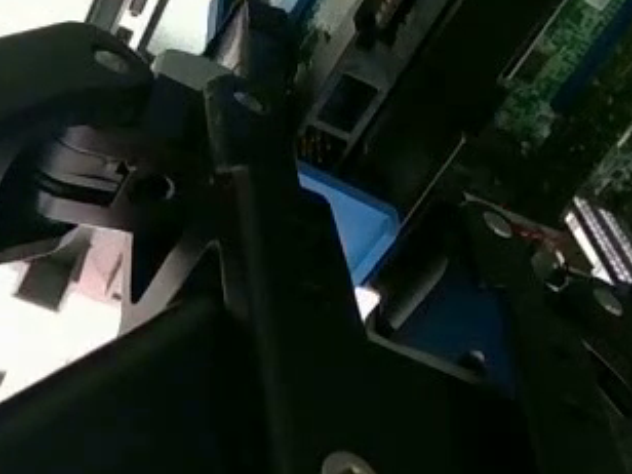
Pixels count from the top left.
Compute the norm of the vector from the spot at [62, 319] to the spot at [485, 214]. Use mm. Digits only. 522
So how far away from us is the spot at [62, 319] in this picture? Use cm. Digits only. 60.5
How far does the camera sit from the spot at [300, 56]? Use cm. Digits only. 14.4
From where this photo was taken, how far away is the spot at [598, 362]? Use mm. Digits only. 119
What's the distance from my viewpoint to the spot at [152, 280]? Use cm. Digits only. 11.1
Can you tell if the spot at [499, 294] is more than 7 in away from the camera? No.
